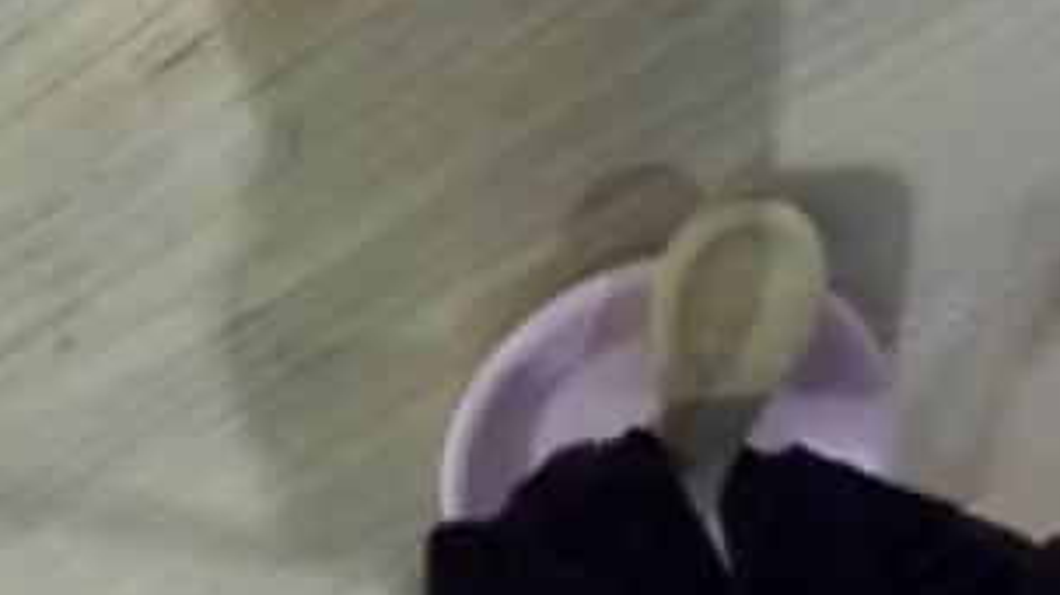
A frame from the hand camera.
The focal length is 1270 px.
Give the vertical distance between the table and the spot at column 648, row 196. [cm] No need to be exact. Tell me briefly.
Its height is 0 centimeters.
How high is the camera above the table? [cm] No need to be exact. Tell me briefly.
The camera is at 19 centimeters.
